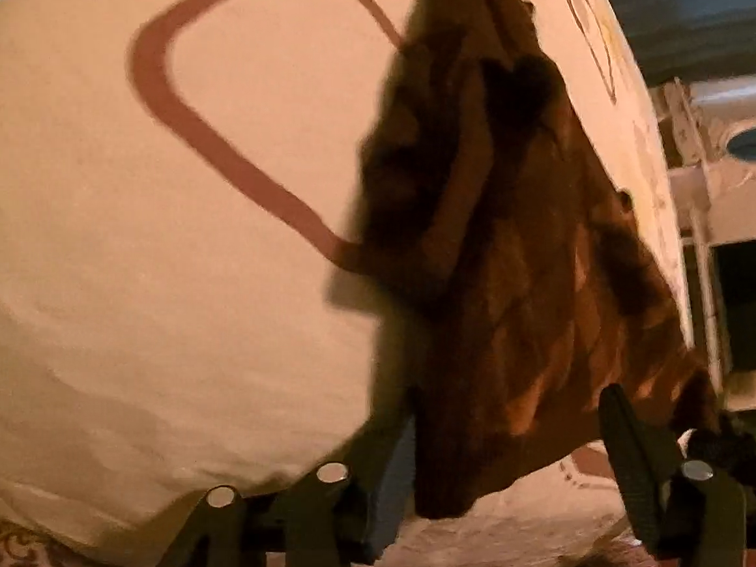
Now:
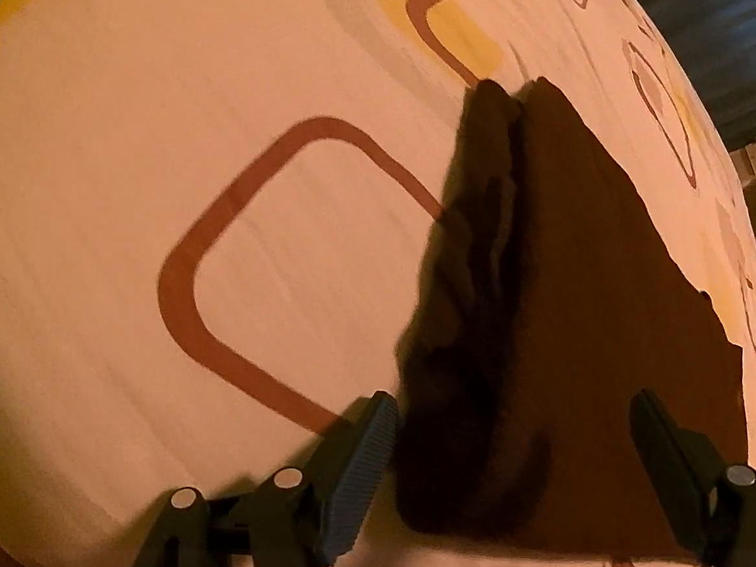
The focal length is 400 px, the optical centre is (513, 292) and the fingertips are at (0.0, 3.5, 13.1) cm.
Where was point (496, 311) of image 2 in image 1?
[450, 127]
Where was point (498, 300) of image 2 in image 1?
[453, 119]
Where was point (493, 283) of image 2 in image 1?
[448, 104]
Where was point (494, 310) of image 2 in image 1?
[449, 126]
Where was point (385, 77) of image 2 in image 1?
out of view
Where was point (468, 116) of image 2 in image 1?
out of view
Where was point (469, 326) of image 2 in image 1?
[427, 134]
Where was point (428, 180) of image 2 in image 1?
[393, 17]
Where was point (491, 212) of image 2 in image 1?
[451, 44]
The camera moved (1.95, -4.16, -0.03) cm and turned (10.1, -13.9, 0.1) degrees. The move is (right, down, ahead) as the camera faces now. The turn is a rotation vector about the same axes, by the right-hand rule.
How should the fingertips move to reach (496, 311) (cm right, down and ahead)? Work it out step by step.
In image 1: (450, 127)
Lens distortion: too large to triangulate
Depth ≈ 15.2 cm
Right of the camera = (x - centre x) * depth / focal length = (496 - 513) * 15.2 / 400 = -0.6 cm
Down from the camera = (y - centre y) * depth / focal length = (311 - 292) * 15.2 / 400 = 0.7 cm
Offset = (right, down, depth) - fingertips = (-0.6, 0.7, 15.2) - (0.0, 3.5, 13.1) = (-0.6, -2.8, 2.1) cm
Between the fingers? no
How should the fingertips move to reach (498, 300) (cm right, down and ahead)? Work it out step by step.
In image 1: (453, 119)
Lens distortion: too large to triangulate
Depth ≈ 15.4 cm
Right of the camera = (x - centre x) * depth / focal length = (498 - 513) * 15.4 / 400 = -0.6 cm
Down from the camera = (y - centre y) * depth / focal length = (300 - 292) * 15.4 / 400 = 0.3 cm
Offset = (right, down, depth) - fingertips = (-0.6, 0.3, 15.4) - (0.0, 3.5, 13.1) = (-0.6, -3.2, 2.3) cm
Between the fingers? no
